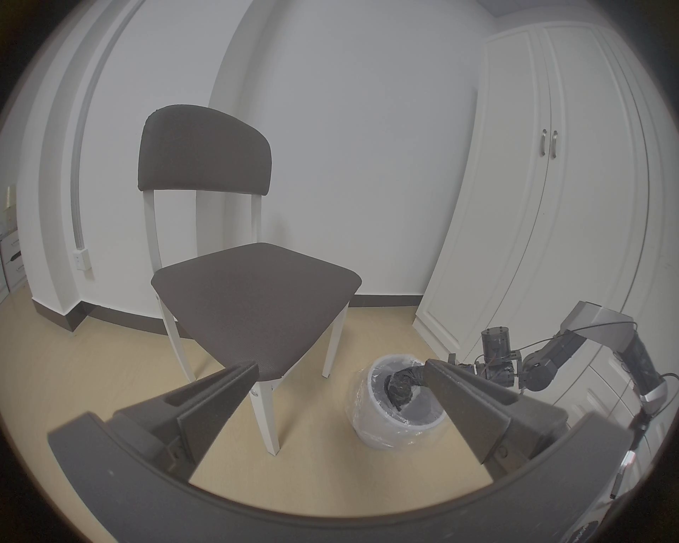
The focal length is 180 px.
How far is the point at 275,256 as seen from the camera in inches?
19.19

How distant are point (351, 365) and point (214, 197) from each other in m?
0.866

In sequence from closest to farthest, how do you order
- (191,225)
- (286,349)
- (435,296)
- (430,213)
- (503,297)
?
(286,349), (191,225), (503,297), (435,296), (430,213)

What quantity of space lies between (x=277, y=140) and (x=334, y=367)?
977mm

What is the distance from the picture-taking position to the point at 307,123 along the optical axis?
64.3 cm

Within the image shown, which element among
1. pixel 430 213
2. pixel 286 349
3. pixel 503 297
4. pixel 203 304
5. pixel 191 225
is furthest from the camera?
pixel 430 213

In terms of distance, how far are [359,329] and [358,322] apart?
0.062 metres

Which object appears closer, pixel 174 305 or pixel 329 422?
pixel 174 305

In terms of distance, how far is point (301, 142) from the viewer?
67.6 cm

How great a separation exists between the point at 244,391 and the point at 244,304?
22.2 centimetres

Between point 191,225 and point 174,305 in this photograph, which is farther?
point 191,225

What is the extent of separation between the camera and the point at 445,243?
84.7 centimetres

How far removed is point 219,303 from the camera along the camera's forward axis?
259 millimetres

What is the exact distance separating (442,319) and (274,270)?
2.716 feet

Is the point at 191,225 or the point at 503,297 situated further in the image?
the point at 503,297

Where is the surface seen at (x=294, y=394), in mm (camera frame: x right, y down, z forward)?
(-156, 422, 551)

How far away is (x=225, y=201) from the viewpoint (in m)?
0.697

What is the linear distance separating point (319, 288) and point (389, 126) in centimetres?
86.3

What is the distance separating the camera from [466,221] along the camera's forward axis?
2.370 ft

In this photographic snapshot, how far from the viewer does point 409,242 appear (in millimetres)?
1044

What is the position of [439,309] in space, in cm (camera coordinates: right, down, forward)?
(51.2, 19.3, 86.1)

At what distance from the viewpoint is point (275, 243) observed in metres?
0.848

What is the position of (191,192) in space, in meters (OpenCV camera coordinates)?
(-0.441, -0.239, 0.426)
